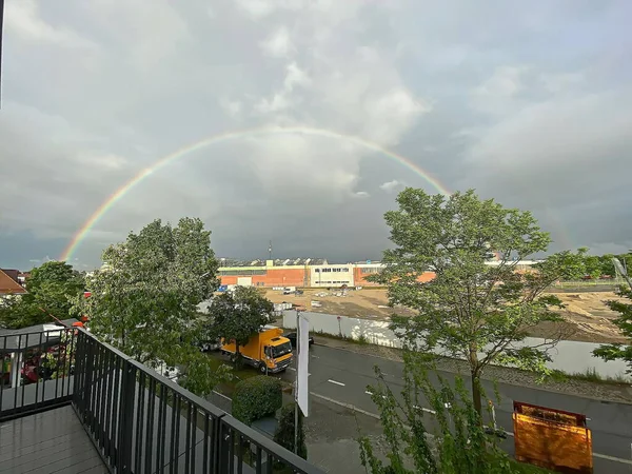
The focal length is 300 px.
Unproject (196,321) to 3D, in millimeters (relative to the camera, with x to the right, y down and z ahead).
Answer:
(-2909, 2063, 7246)

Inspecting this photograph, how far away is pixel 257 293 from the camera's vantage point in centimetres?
1647

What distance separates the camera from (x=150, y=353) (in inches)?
227

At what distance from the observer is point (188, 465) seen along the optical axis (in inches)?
63.4

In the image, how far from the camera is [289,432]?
7066 mm

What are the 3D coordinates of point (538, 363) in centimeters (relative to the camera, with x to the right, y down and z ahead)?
(631, 360, 844)

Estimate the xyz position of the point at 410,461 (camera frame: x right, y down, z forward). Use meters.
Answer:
(2.23, 5.31, 7.04)

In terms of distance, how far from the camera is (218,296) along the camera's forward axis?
15320mm

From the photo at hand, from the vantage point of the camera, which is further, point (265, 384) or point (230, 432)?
point (265, 384)

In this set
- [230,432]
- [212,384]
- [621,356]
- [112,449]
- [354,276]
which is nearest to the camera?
[230,432]

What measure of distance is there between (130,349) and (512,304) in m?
10.7

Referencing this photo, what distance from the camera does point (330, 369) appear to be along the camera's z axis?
14656mm

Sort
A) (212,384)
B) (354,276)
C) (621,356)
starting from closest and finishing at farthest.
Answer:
1. (212,384)
2. (621,356)
3. (354,276)

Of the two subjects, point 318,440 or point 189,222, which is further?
point 189,222

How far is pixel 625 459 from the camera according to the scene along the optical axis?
290 inches

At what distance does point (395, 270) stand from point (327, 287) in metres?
66.2

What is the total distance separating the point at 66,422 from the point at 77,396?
0.95ft

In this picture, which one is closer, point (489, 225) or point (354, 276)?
point (489, 225)

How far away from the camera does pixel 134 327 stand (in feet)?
19.3

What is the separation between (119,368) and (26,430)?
72.5 inches

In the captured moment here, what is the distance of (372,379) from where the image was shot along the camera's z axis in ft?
43.0

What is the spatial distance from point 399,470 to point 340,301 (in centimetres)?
4495

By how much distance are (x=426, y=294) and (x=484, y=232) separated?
2.79 metres
